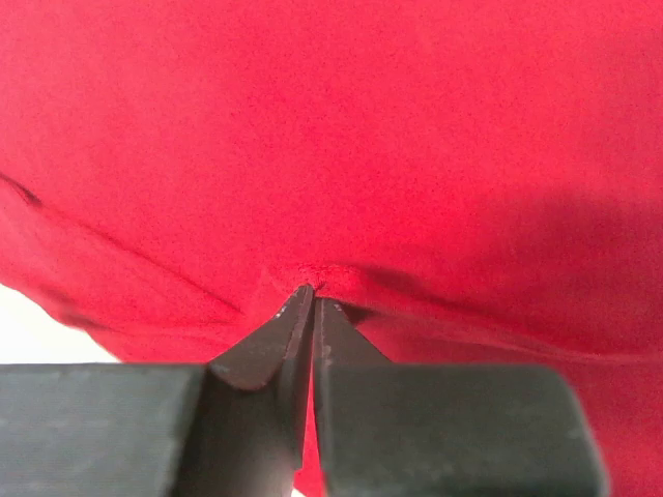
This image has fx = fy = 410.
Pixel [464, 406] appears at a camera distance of 3 cm.
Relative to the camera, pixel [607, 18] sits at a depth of 12 cm.
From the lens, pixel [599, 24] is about 13 cm away.
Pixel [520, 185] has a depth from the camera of 16 cm.
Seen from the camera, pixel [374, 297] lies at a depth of 18 cm.
